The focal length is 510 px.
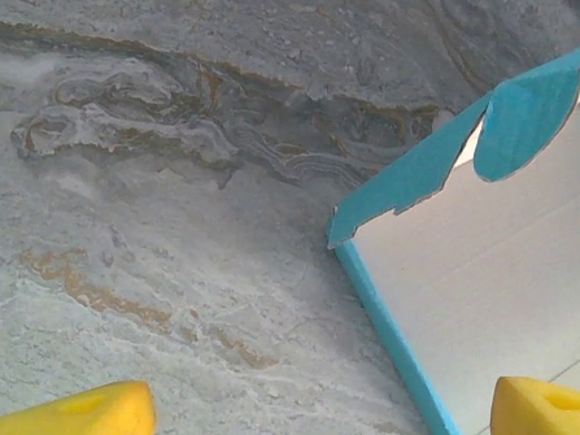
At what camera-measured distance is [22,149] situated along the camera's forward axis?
0.24 meters

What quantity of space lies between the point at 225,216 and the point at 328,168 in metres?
0.06

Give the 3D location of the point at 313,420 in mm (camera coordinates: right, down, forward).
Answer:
(11, 96, 242)

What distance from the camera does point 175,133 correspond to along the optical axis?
258mm

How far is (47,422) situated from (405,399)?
0.686ft

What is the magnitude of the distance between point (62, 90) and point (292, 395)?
185 mm

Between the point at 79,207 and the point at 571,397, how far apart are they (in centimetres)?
22.0

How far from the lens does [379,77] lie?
28.8 centimetres

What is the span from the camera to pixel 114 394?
0.08 meters

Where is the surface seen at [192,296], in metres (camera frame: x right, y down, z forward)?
(-0.046, 0.037, 0.244)

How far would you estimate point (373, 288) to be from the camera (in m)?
0.24

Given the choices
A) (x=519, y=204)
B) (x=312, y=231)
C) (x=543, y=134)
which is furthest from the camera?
(x=519, y=204)

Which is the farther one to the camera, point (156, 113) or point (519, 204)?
point (519, 204)

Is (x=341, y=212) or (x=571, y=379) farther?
(x=571, y=379)

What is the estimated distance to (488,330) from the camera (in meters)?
0.27

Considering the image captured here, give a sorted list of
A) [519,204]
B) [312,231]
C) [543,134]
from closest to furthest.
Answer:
[543,134], [312,231], [519,204]

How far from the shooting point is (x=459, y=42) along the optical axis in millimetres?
304

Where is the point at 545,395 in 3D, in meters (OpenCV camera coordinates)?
(0.040, 0.028, 0.078)

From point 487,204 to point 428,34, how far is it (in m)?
0.11

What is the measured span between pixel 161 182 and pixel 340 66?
118mm

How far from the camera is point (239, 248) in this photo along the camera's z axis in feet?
0.83

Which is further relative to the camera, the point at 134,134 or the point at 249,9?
the point at 249,9

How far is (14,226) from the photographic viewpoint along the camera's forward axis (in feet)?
0.77
